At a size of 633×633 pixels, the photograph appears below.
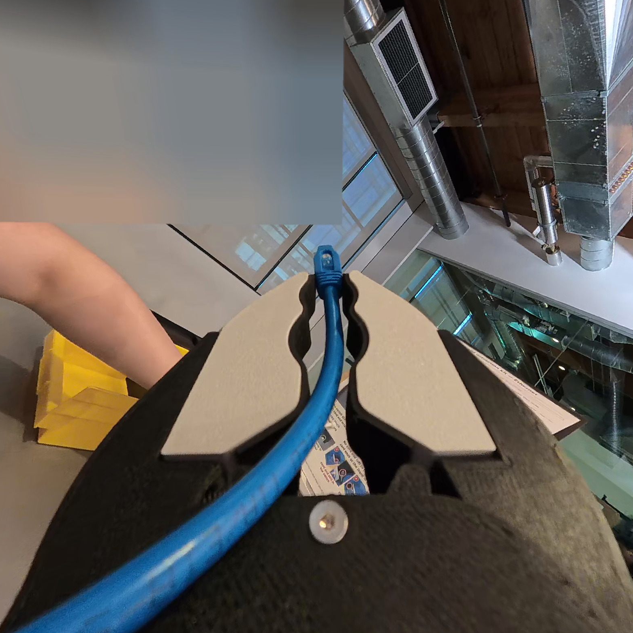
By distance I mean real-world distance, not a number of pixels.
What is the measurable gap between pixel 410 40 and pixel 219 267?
2394mm

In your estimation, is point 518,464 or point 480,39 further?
point 480,39

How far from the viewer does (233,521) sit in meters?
0.053

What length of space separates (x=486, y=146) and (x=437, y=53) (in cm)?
98.2

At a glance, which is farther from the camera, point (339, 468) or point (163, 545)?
point (339, 468)

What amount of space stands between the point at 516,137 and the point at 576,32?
172.7 cm

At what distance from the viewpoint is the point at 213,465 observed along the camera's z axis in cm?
6.5

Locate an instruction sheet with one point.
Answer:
(533, 398)

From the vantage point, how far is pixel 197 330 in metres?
3.344

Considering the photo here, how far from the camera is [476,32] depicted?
228.0 cm

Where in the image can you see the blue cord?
(325, 381)

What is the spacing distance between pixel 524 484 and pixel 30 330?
0.742 m

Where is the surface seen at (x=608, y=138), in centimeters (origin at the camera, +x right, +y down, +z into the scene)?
(155.4, -95.1, 159.1)

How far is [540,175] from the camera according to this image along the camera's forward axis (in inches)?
94.54

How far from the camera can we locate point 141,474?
64 mm

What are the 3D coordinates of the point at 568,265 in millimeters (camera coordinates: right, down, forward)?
(2188, -452, 2689)

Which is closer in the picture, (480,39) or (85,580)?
(85,580)

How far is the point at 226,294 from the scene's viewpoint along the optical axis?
3321 mm

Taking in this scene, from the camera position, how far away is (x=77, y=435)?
1.489ft
